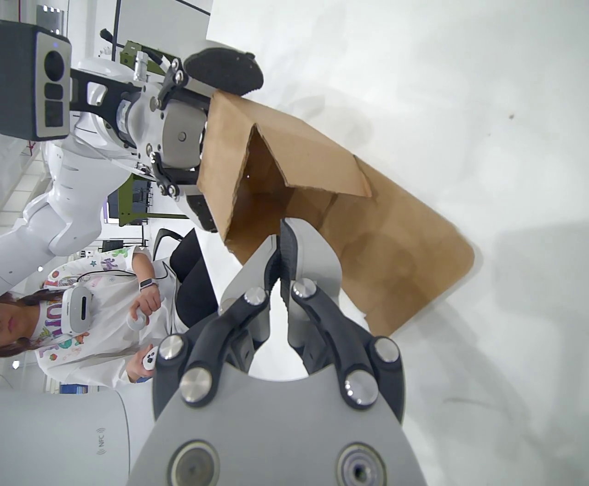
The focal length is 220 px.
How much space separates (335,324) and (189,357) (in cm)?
4.6

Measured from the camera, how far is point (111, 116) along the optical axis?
7.88 inches

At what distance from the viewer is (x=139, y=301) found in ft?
2.219

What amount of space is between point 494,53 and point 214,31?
0.492 meters

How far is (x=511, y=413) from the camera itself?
84 mm

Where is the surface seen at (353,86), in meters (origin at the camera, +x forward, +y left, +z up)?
(0.151, -0.045, 0.103)

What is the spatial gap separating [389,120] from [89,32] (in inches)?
258.41

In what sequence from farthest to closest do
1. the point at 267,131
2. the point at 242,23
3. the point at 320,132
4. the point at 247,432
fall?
the point at 242,23 > the point at 320,132 > the point at 267,131 > the point at 247,432

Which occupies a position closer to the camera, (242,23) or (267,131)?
(267,131)

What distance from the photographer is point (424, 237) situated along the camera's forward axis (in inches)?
4.58

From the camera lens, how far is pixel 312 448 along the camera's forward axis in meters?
0.047

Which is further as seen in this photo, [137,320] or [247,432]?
[137,320]

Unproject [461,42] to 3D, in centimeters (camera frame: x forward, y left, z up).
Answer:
(9.5, -8.3, 9.1)

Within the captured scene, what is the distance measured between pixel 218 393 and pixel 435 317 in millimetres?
111

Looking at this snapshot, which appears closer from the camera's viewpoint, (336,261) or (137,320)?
(336,261)

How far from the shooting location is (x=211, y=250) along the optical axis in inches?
17.65

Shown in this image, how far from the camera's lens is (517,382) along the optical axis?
8.3 cm

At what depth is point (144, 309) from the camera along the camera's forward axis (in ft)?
2.200

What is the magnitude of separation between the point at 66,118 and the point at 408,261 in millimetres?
245

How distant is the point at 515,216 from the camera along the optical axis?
85 millimetres

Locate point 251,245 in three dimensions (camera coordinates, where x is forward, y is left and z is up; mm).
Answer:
(167, 29, -9)

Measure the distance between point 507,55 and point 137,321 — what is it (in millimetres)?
876

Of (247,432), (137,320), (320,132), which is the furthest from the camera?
(137,320)
